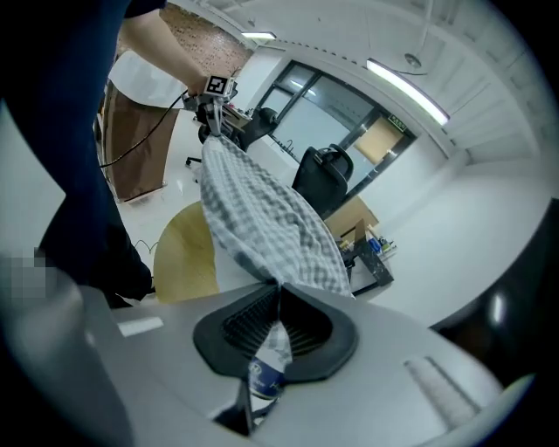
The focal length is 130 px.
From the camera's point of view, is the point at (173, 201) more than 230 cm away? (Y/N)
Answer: N
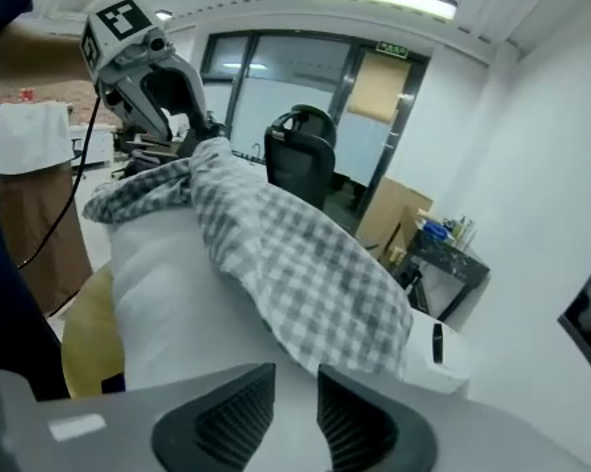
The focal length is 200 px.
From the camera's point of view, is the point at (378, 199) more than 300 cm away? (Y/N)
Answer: N
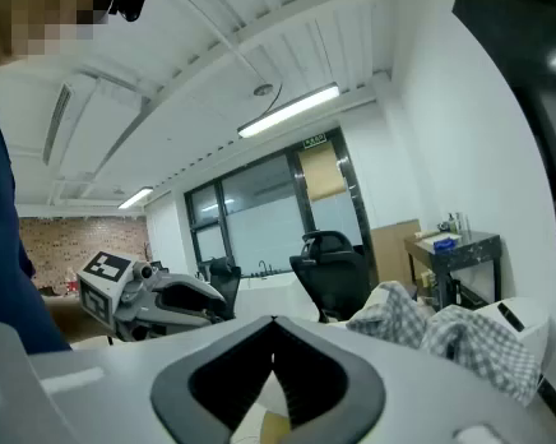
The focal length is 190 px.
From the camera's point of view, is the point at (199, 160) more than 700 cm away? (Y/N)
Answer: N
